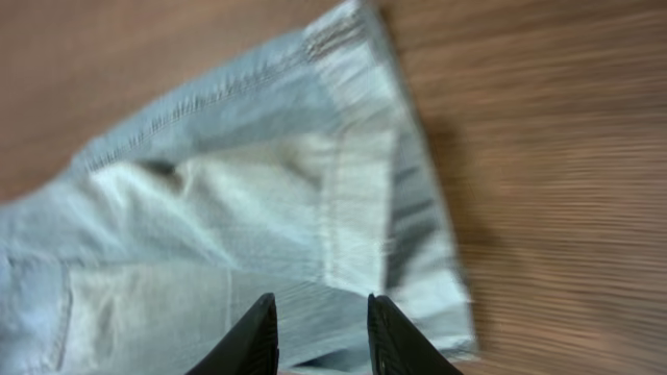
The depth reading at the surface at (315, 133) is twenty-one centimetres.
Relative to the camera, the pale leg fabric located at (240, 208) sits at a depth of twenty-two centimetres.
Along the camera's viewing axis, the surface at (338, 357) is twenty centimetres out.
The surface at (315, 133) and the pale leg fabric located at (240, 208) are seven centimetres apart.
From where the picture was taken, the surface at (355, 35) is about nineteen centimetres away.
